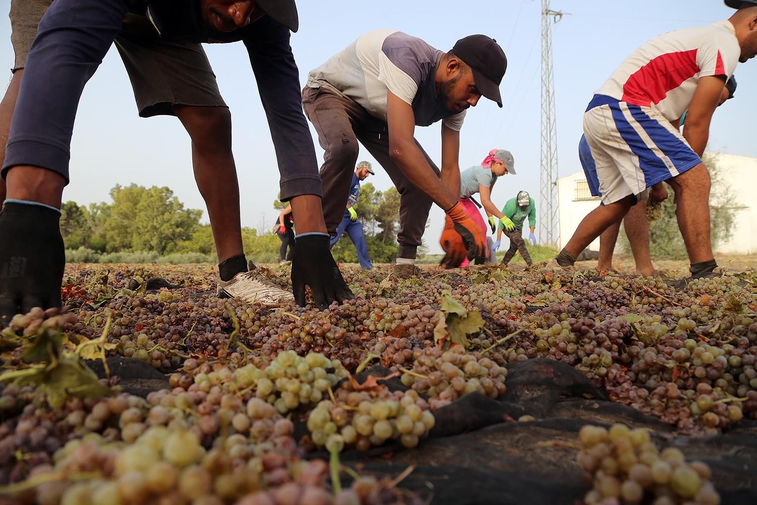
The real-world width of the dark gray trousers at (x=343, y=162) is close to 0.5 m.
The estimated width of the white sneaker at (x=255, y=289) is 0.1 m.
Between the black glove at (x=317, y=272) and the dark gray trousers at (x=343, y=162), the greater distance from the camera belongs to the dark gray trousers.
